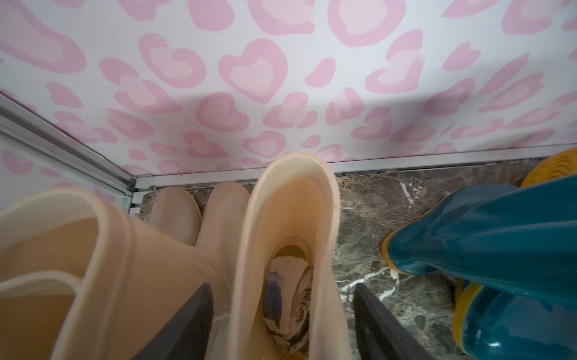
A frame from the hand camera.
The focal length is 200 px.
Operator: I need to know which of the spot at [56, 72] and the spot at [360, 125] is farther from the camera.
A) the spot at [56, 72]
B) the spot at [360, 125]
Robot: B
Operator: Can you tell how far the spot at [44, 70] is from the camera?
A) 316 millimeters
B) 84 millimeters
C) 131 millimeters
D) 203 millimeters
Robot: D
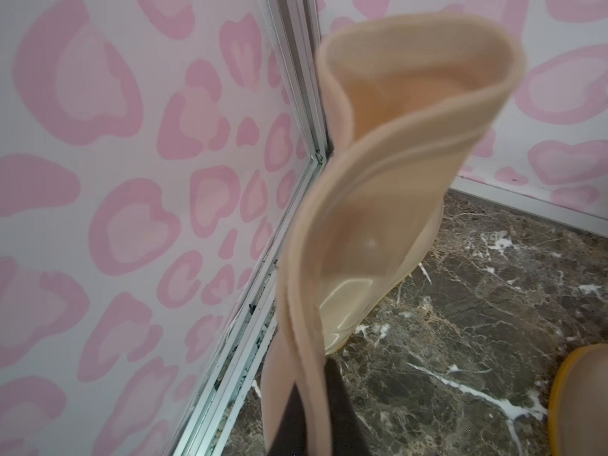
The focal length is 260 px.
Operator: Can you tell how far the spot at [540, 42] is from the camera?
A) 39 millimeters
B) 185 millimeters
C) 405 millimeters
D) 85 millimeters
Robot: B
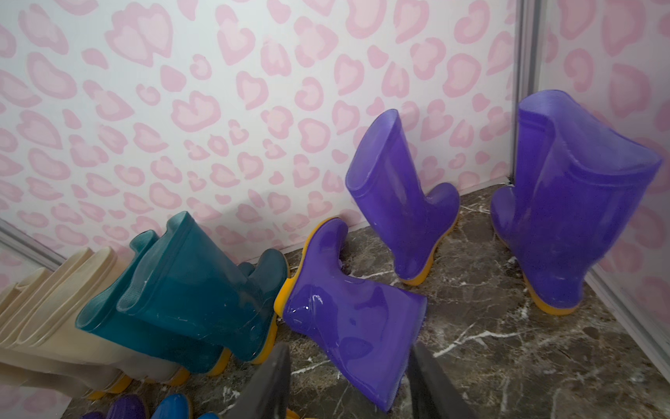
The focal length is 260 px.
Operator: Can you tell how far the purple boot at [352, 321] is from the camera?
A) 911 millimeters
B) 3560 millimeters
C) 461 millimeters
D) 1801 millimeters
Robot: C
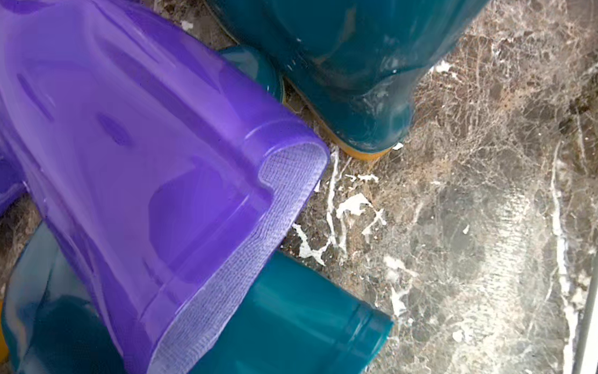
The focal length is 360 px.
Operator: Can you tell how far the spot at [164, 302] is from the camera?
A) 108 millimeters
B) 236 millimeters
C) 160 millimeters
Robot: C
